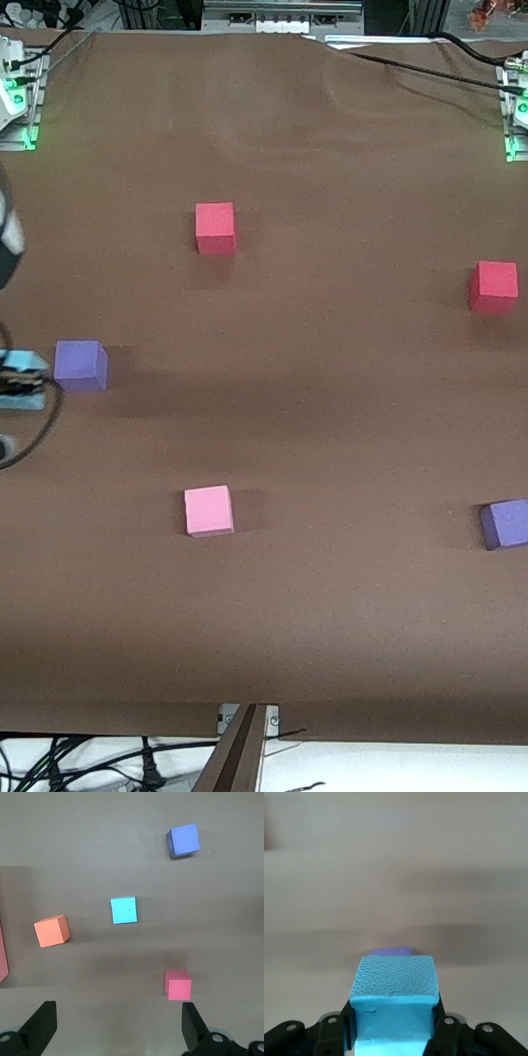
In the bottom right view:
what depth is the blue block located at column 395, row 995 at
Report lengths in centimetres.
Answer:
13.4 cm
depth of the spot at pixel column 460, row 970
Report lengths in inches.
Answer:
14.3 in
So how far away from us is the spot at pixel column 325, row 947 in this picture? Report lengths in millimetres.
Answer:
356 mm
